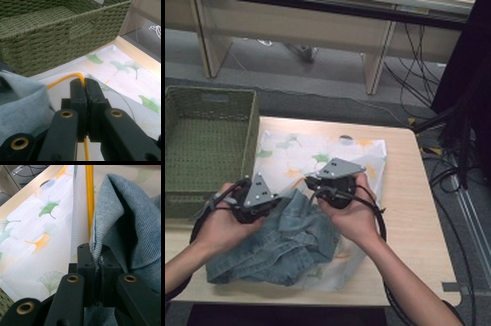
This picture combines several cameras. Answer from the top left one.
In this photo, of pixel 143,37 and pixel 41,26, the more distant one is pixel 143,37.
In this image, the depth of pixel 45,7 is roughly 50.6 centimeters.
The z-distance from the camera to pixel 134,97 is 33.5 centimeters.
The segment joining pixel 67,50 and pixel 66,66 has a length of 4.2 centimeters.
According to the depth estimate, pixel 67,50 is 32.2 centimeters from the camera.
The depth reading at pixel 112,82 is 35.0 centimeters.
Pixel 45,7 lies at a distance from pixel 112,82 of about 36.2 centimeters.
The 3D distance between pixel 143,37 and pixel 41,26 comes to 200.0 centimeters.
